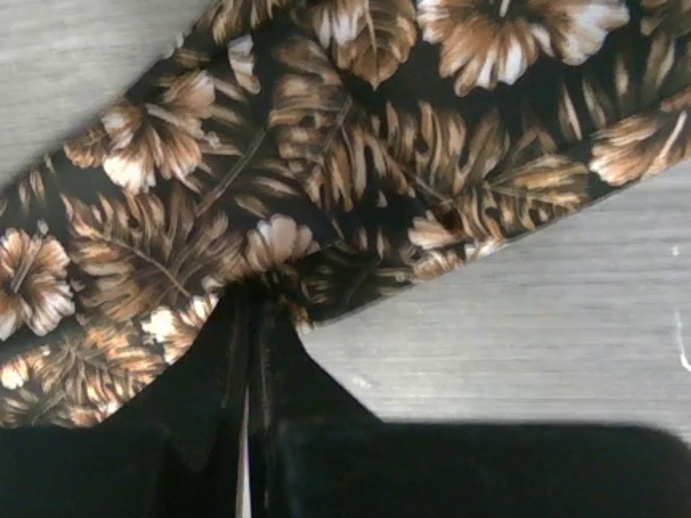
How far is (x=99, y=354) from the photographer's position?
0.149 m

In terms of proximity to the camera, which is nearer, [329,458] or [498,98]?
[329,458]

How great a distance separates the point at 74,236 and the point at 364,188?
60mm

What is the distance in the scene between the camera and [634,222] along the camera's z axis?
5.11 inches

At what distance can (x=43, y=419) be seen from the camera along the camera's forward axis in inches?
6.39

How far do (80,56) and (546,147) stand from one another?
0.266 feet

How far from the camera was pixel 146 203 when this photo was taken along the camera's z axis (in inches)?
5.10

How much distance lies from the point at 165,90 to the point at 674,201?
0.299 feet

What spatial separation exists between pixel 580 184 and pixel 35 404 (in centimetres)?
12.9

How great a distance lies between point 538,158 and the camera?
11.8 cm

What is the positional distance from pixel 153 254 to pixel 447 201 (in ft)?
0.190

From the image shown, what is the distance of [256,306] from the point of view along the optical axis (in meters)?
0.132

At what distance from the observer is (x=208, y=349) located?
106 mm

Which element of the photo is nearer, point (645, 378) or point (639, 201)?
point (639, 201)

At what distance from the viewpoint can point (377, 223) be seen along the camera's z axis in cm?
12.8

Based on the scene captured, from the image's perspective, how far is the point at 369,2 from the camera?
108 mm

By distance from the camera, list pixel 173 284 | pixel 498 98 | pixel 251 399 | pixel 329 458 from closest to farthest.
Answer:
pixel 329 458, pixel 251 399, pixel 498 98, pixel 173 284

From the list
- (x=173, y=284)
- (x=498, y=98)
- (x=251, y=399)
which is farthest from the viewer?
(x=173, y=284)

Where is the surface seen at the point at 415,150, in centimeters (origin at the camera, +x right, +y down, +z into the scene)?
(1.2, -1.9, 12.0)

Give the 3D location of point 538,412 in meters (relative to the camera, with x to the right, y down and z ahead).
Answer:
(0.042, 0.034, 0.162)

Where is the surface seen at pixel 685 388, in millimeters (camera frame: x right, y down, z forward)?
(70, 27, 154)

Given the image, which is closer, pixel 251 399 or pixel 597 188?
pixel 251 399

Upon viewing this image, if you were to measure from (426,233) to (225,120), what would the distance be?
0.136 ft
